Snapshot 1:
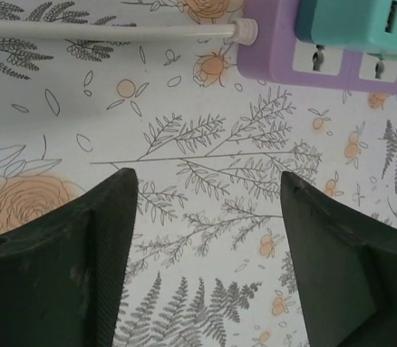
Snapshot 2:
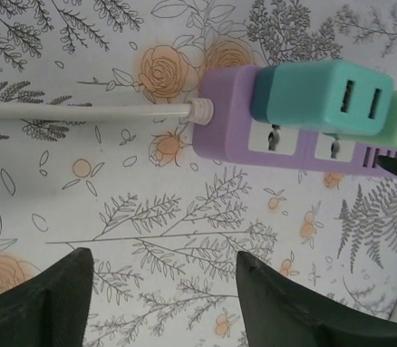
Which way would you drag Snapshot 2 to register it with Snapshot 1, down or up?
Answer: Up.
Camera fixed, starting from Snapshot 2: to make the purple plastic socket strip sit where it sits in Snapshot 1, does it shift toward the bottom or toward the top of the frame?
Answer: Toward the top.
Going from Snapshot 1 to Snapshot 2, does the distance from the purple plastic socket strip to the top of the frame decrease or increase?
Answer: Increase.
